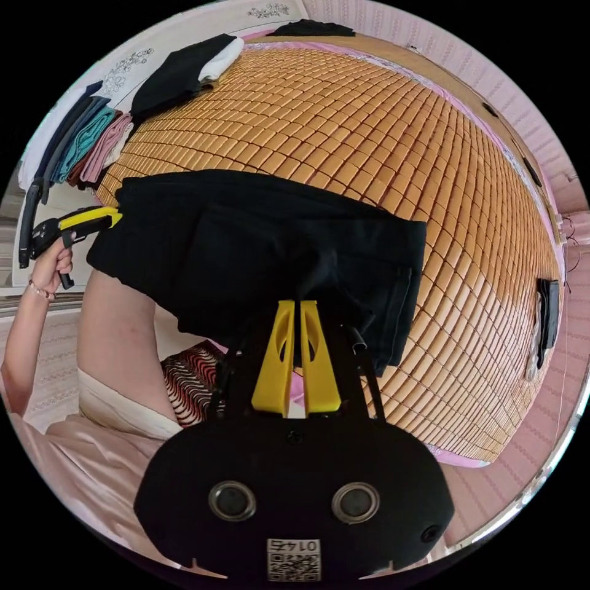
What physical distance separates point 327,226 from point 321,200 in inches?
1.35

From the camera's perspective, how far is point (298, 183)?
0.574ft

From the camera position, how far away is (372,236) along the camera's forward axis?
6.65 inches

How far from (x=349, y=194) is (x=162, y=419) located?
43.1cm

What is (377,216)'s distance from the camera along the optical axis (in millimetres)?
171

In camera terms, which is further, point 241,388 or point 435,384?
point 435,384

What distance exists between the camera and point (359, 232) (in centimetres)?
16.9

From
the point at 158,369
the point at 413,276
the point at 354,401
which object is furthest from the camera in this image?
the point at 158,369

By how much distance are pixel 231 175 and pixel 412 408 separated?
40.6 cm

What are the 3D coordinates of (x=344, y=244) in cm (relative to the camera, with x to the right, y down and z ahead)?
(5.0, -6.0, 17.2)

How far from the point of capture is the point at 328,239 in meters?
0.172

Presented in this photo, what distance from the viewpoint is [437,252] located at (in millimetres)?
176

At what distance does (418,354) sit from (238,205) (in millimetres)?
290

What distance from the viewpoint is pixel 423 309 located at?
18.1 centimetres

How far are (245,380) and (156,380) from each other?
11.29 inches

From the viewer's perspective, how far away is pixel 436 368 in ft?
0.601

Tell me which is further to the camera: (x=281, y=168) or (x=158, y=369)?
(x=158, y=369)

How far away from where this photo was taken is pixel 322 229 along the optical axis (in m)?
0.172

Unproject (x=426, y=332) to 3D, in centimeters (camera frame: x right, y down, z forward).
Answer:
(16.7, 4.0, 18.3)

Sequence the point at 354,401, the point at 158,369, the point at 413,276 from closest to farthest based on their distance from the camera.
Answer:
the point at 354,401, the point at 413,276, the point at 158,369

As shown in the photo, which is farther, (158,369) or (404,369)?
(158,369)

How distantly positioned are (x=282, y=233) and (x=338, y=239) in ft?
0.197

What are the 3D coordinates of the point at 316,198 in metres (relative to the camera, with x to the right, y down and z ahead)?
(0.022, -0.115, 0.173)
